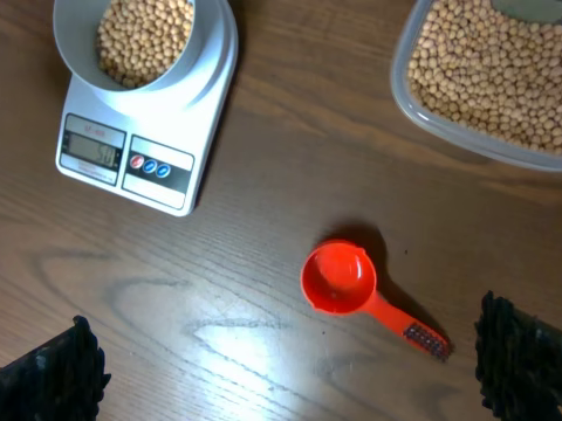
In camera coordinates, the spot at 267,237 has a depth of 14 in.
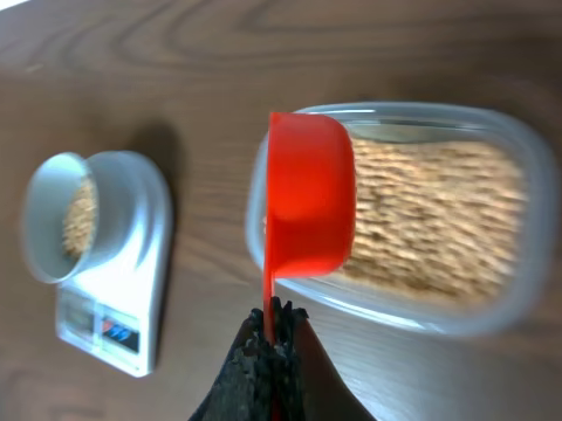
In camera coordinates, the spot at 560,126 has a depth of 9 in.
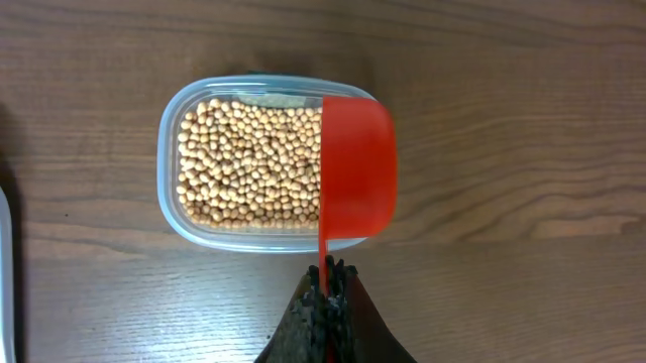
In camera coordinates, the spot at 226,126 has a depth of 9 in.
